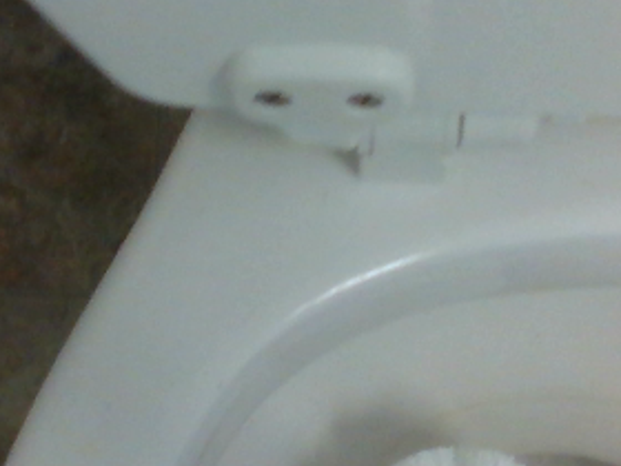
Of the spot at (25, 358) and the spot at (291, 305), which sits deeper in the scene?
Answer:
The spot at (25, 358).
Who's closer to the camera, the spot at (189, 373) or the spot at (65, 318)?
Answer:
The spot at (189, 373).
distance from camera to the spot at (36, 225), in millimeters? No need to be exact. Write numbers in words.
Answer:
Six hundred eighty-eight millimetres.
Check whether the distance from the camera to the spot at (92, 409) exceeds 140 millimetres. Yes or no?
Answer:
Yes.
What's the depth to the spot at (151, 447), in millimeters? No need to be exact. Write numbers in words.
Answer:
Two hundred ninety-nine millimetres.
